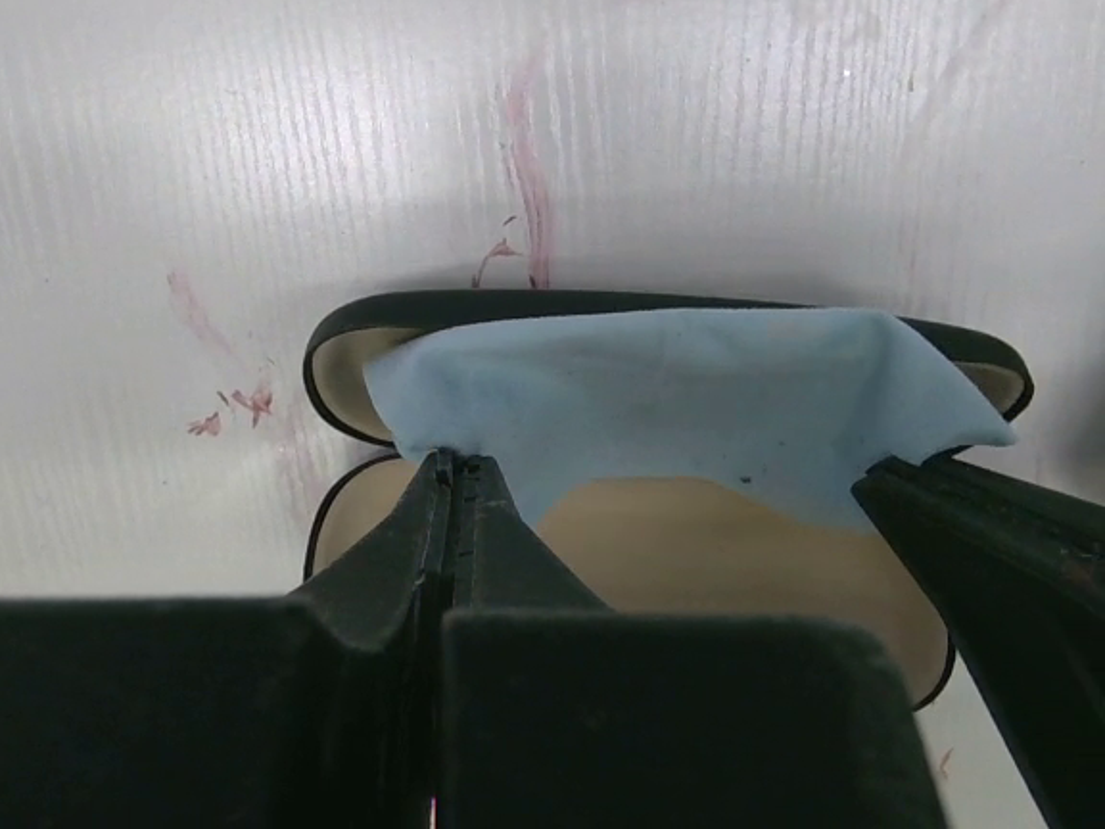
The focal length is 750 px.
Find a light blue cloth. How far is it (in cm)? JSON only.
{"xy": [774, 405], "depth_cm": 15.5}
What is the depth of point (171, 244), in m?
0.189
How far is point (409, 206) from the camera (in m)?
0.187
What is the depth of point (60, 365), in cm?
19.8
